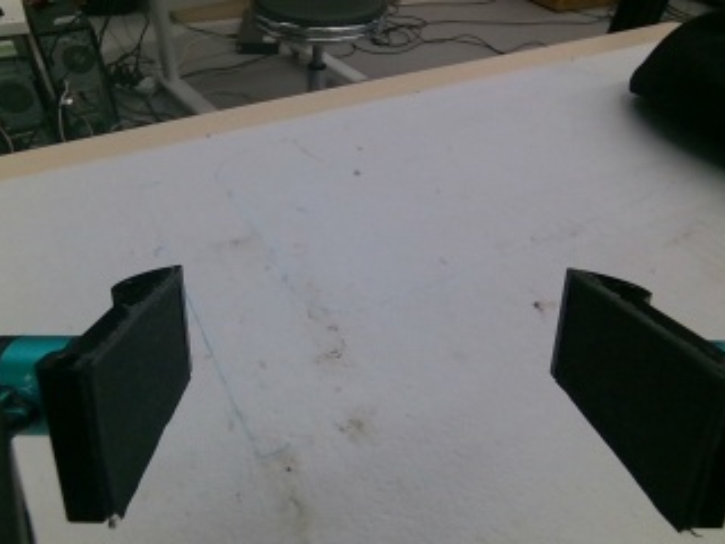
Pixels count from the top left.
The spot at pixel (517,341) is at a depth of 10.3 inches.
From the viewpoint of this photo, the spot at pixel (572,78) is 19.9 inches away.
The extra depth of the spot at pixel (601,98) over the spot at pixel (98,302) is 8.8 inches.
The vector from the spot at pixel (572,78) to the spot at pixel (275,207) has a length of 14.0 inches.
